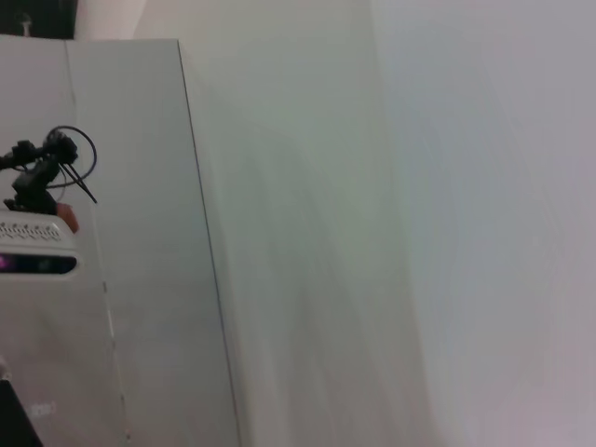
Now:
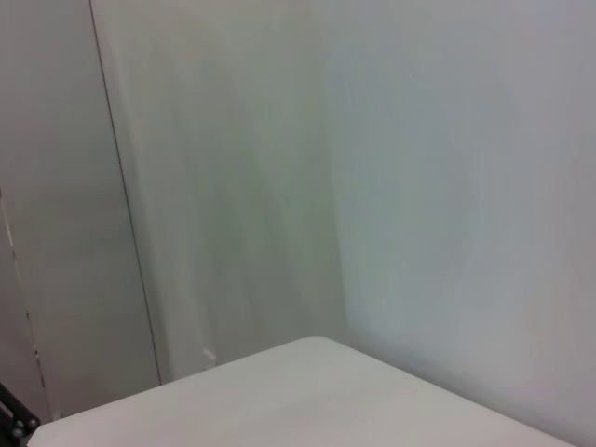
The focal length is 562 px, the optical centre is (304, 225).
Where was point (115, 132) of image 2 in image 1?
[212, 234]
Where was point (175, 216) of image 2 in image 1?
[264, 315]
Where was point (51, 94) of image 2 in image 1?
[158, 201]
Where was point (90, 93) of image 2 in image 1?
[192, 199]
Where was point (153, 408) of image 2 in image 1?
out of view
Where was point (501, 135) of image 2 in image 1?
[582, 264]
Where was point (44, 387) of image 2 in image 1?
out of view
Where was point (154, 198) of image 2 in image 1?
[245, 296]
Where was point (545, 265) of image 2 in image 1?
out of view
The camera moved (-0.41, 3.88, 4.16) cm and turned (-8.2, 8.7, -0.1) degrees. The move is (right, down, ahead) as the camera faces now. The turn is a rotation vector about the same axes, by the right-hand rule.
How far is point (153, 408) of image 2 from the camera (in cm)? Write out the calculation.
Same point in image 1: out of view, so can't triangulate
Depth by eye ≈ 67.7 cm
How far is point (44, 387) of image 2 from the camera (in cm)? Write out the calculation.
Same point in image 1: out of view, so can't triangulate
Depth by eye ≈ 136.1 cm
